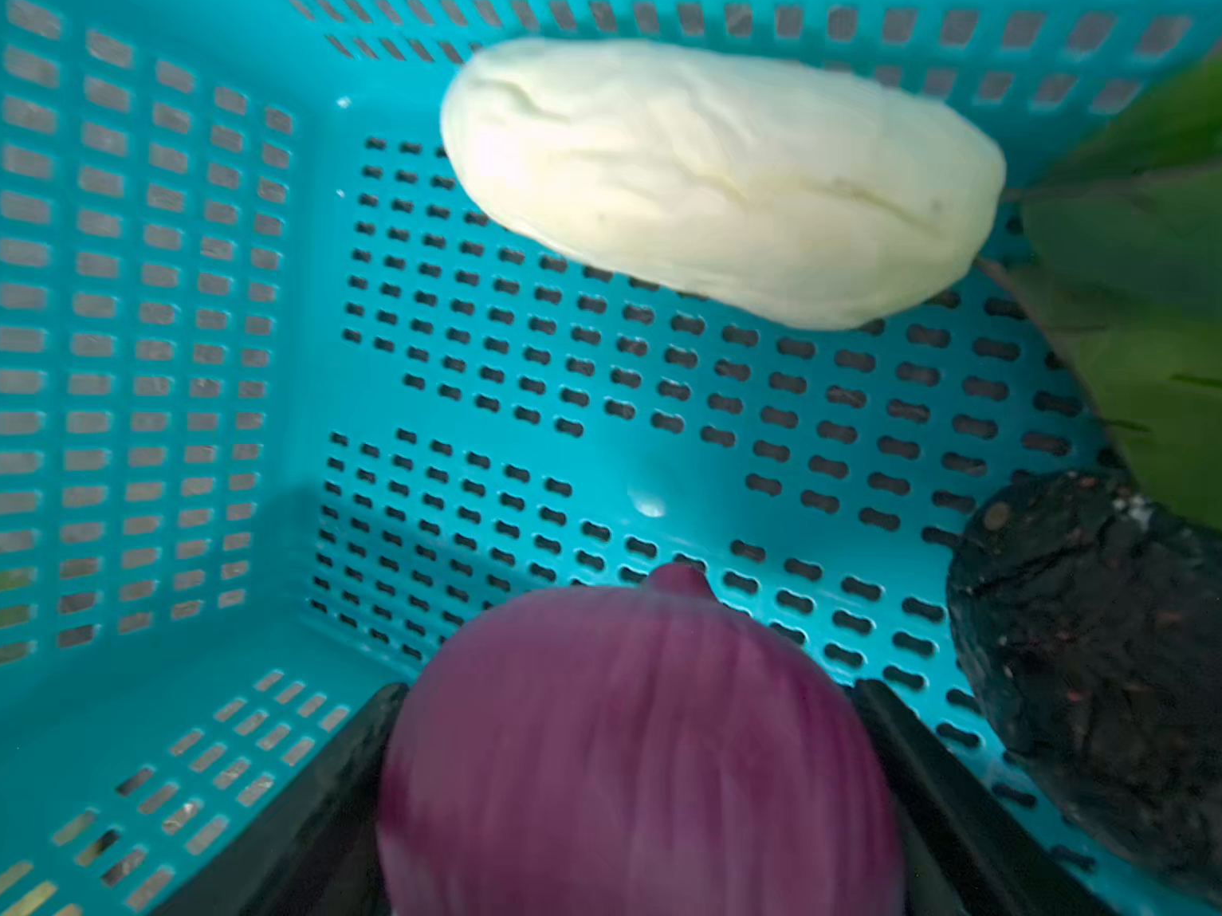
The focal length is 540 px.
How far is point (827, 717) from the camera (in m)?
0.067
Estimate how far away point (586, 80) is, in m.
0.108
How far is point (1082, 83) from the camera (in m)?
0.105
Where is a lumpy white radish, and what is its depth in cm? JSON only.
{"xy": [717, 183], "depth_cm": 10.1}
